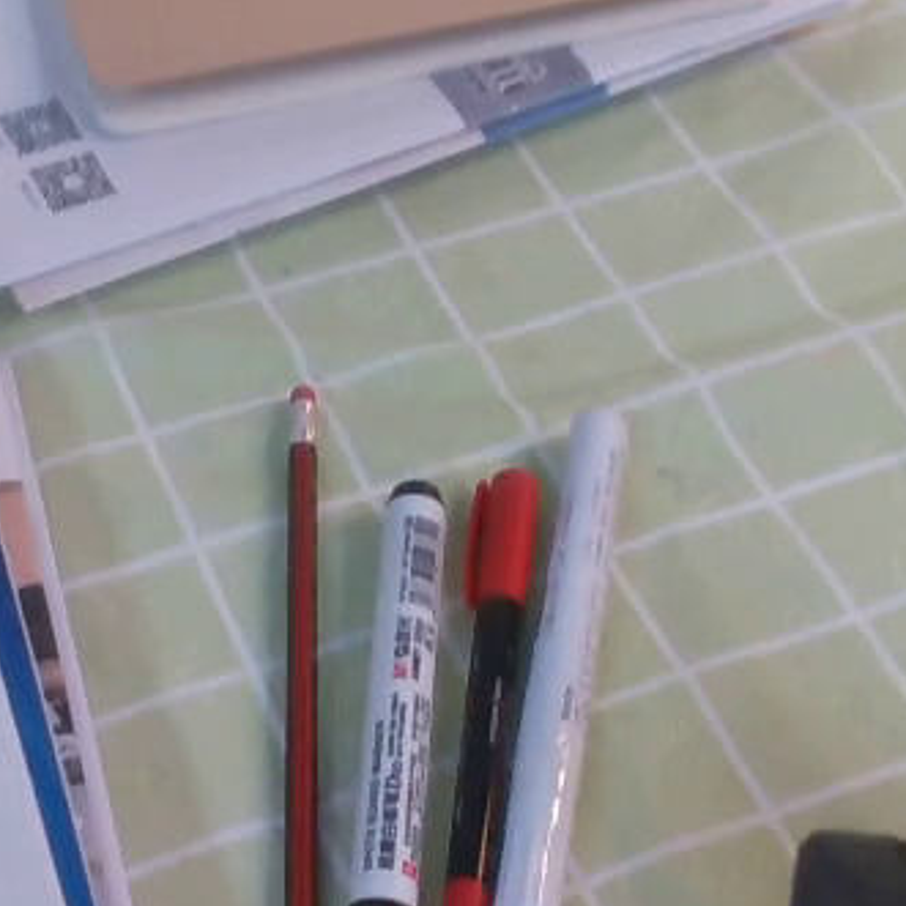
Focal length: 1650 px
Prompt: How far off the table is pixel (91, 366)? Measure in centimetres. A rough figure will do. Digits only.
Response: 0

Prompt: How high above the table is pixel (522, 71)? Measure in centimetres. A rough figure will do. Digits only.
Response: 2

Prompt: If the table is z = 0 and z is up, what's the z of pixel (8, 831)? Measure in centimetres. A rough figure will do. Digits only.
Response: 4

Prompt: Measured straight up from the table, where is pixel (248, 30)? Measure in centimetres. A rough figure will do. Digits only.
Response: 4

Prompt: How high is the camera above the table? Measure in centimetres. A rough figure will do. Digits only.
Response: 34

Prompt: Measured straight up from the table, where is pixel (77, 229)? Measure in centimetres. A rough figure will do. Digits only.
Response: 2

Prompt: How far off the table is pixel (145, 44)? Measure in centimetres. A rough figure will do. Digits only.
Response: 3

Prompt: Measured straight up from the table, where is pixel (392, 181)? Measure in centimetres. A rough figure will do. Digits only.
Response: 0

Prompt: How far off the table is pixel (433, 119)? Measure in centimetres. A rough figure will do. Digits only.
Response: 2

